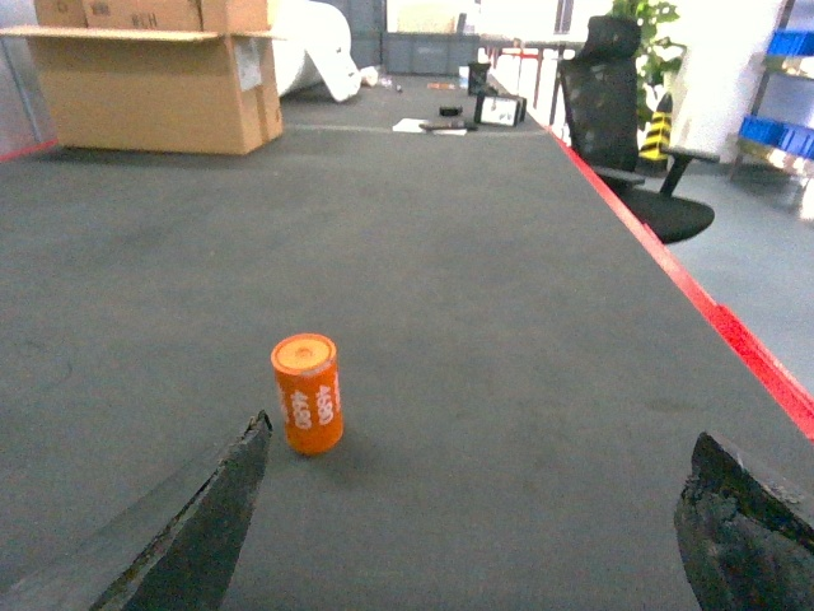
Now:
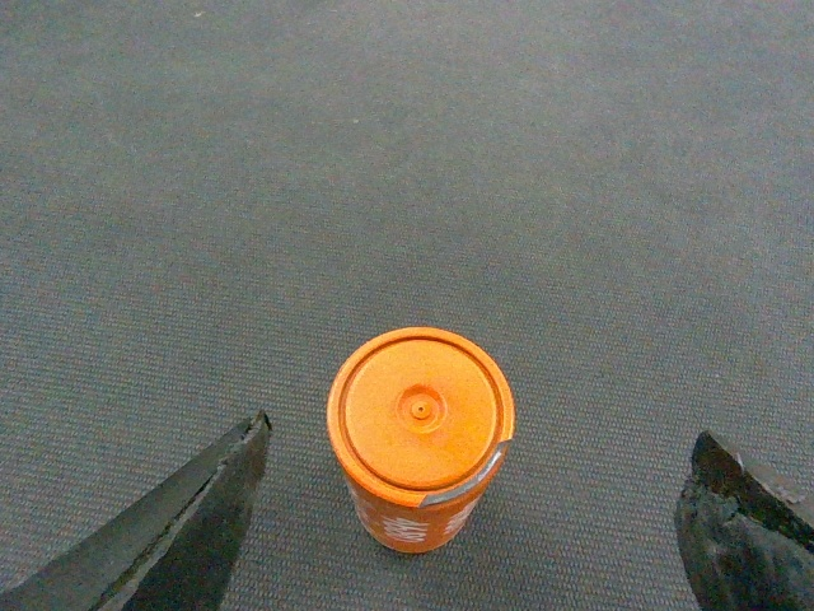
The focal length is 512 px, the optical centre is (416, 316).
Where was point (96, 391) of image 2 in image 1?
[153, 410]
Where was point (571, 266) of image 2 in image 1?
[398, 349]
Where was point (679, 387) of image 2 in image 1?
[444, 392]
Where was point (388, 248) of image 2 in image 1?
hidden
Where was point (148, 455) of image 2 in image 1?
[180, 431]
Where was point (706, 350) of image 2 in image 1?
[461, 377]
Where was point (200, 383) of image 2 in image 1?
[206, 404]
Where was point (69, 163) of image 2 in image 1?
[134, 323]
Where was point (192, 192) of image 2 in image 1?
[202, 332]
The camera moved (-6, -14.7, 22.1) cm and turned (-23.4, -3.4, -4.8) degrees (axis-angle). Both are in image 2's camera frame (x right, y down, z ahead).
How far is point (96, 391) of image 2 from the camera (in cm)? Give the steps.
Match in image 1: (153, 410)
Lens distortion: small
Without the rotation = (153, 410) rotated by (23.4, 3.4, 4.8) degrees = (188, 177)
Parallax in y = 177 - 391 = -214 px
Pixels from centre = 177 - 316 = -139 px
Depth = (focal length · move down - pixels from centre · move ahead) / parallax = (512 · (-14.7) - (-139) · 22.1) / (-214) = (-7526.4 - (-3071.9)) / (-214) = -4454.5 / (-214) = 20.8 cm
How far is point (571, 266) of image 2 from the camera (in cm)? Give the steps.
Match in image 1: (398, 349)
Lens distortion: small
Without the rotation = (398, 349) rotated by (23.4, 3.4, 4.8) degrees = (435, 132)
Parallax in x = 435 - 571 = -136 px
Pixels from centre = 435 - 416 = 19 px
Depth = (focal length · move right - pixels from centre · move ahead) / parallax = (512 · (-6) - 19 · 22.1) / (-136) = (-3072 - 419.9) / (-136) = -3491.9 / (-136) = 25.7 cm
